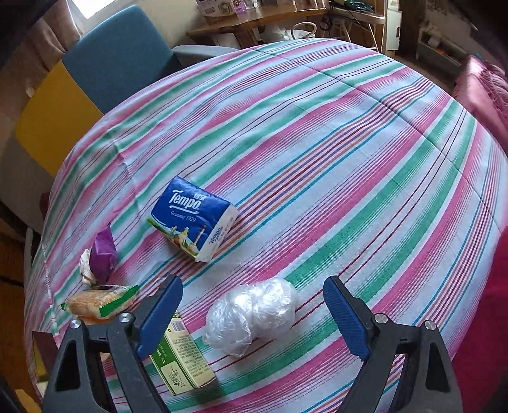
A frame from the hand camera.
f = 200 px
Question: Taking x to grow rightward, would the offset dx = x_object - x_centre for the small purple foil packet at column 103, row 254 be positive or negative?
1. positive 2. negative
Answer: 2. negative

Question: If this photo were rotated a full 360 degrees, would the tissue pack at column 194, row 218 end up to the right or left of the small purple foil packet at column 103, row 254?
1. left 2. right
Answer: 2. right

